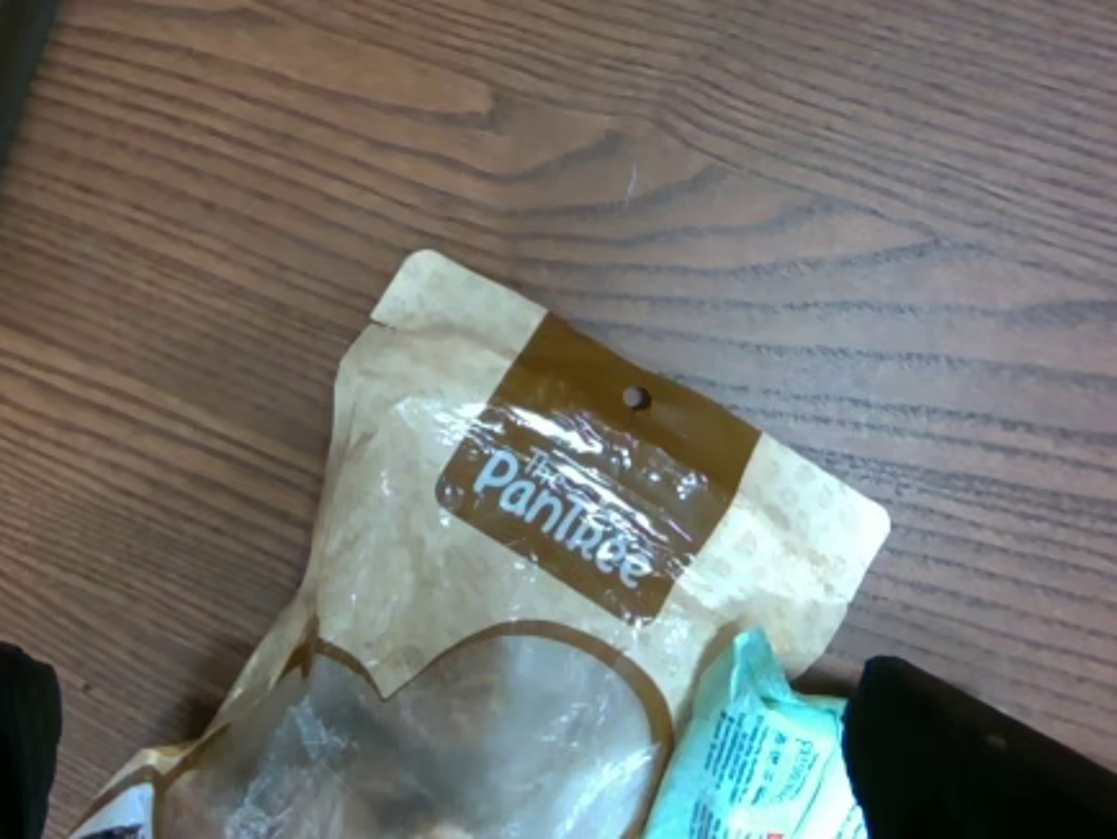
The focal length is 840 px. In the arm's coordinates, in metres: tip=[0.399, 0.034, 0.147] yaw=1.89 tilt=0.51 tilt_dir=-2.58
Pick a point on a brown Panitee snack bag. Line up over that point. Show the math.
Brown Panitee snack bag: pixel (575, 526)
Going straight down, the gripper lands at: (501, 545)
Error right in the image ≈ 0.020 m
Error up in the image ≈ 0.005 m
Image right, in the arm's axes = (cos(yaw), sin(yaw)) = (cos(1.89), sin(1.89)) = (-0.314, 0.949)
Image up, in the arm's axes = (-sin(yaw), cos(yaw)) = (-0.949, -0.314)
Move = error right · image right + error up · image up = 0.020 · (-0.314, 0.949) + 0.005 · (-0.949, -0.314) = (-0.011, 0.017) m
Goal = tip + move = (0.399, 0.034) + (-0.011, 0.017) = (0.388, 0.051) m
Distance to move = √((-0.011)² + 0.017²) = 0.02025 m
Lined up before the move (within 0.02 m)? 0.02025 ≥ 0.02, so no
